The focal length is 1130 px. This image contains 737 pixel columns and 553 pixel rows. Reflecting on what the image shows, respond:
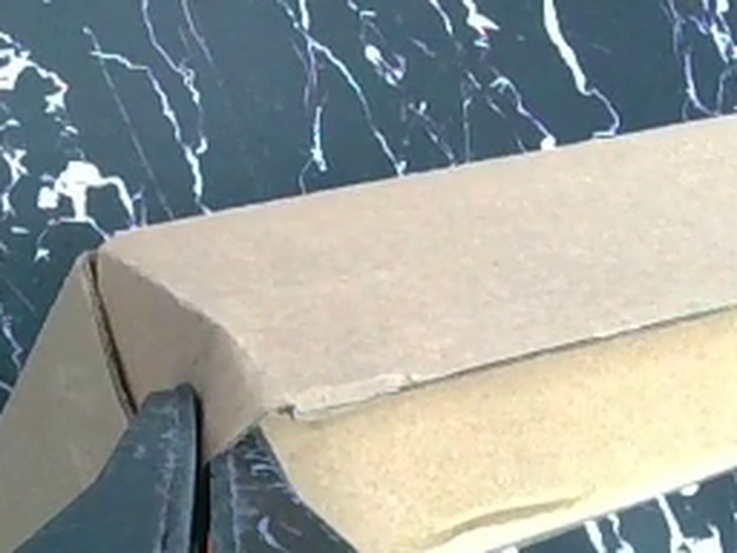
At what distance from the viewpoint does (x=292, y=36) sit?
0.432 meters

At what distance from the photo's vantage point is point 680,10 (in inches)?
20.95

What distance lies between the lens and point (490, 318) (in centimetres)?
16.3

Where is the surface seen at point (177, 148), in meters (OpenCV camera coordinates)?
(-0.068, -0.045, 0.391)

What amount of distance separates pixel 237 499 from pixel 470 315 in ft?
0.195

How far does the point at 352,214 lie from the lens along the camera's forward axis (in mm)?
179

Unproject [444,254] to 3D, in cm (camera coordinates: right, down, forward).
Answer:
(1.1, -0.3, 17.3)

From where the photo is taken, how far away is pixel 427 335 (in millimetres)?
153

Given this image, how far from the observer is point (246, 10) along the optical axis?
0.428 m

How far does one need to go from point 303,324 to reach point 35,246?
233mm

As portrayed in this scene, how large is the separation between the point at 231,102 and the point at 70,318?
0.248 m

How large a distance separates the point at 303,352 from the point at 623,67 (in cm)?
39.4

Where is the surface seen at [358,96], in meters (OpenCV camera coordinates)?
(-0.005, -0.069, 0.434)

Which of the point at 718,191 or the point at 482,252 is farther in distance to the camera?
the point at 718,191

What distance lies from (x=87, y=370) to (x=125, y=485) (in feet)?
0.216

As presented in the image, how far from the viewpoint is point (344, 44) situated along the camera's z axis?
44.1 centimetres

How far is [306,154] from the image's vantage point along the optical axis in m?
0.413

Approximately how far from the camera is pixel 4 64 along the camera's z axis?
37.5 cm

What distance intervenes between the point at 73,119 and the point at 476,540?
9.69 inches
